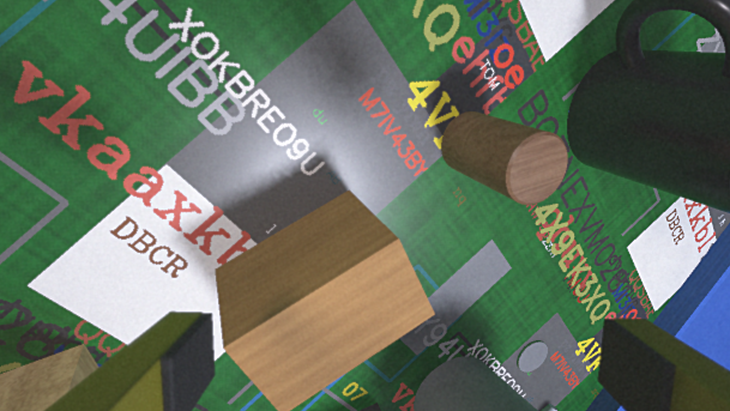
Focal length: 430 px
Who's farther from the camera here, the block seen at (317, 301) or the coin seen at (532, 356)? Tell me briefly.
The farther one is the coin.

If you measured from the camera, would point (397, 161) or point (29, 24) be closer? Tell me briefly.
I'd say point (29, 24).

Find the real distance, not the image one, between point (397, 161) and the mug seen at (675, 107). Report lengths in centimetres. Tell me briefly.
My estimate is 11.9 cm.

